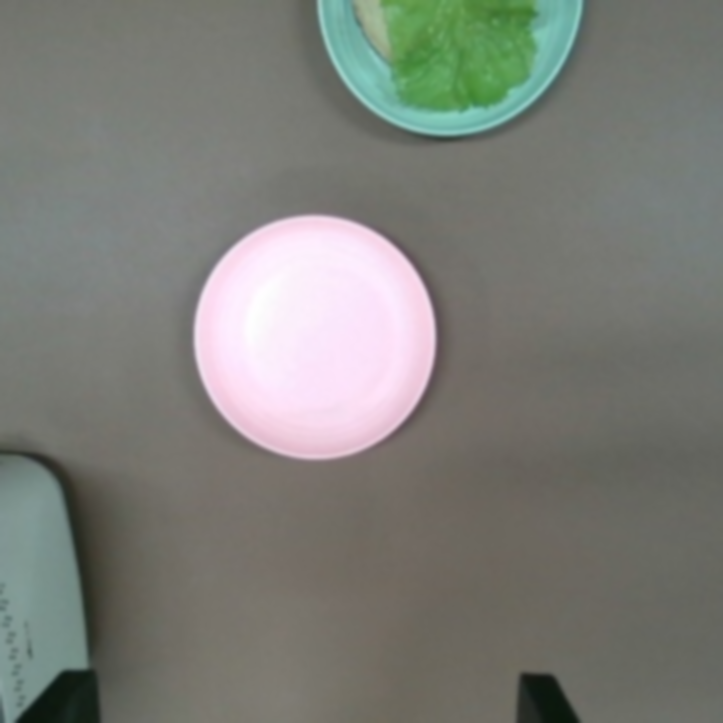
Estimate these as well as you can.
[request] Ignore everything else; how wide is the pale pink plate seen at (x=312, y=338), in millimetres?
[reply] 200 millimetres
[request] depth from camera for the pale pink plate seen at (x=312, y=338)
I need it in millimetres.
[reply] 607 millimetres
